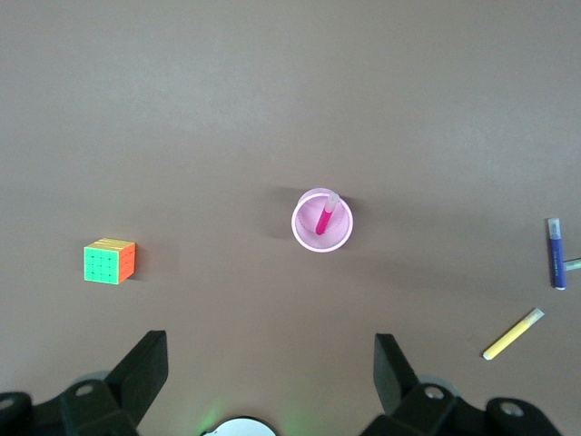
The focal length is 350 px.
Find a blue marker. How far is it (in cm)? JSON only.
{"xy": [559, 282], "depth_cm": 60.7}
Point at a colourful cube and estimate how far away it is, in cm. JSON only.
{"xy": [110, 258], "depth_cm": 58.7}
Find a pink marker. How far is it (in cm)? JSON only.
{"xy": [333, 199], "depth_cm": 49.7}
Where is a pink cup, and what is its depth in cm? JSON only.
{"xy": [336, 232], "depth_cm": 57.0}
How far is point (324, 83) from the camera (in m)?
0.568
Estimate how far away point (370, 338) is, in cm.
65.3
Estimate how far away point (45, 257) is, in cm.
65.2
